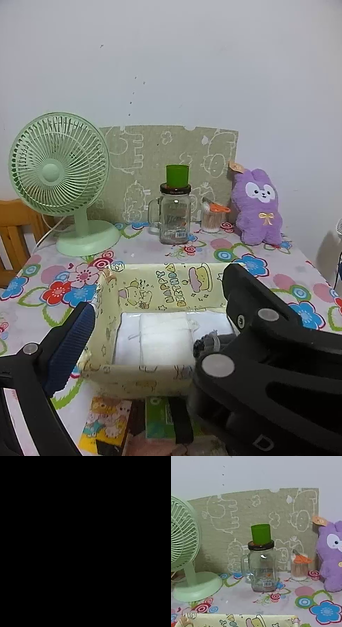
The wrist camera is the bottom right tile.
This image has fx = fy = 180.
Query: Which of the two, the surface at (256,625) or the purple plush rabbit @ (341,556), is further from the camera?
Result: the purple plush rabbit @ (341,556)
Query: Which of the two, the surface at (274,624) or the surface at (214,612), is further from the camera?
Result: the surface at (214,612)
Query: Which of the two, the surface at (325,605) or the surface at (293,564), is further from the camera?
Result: the surface at (293,564)
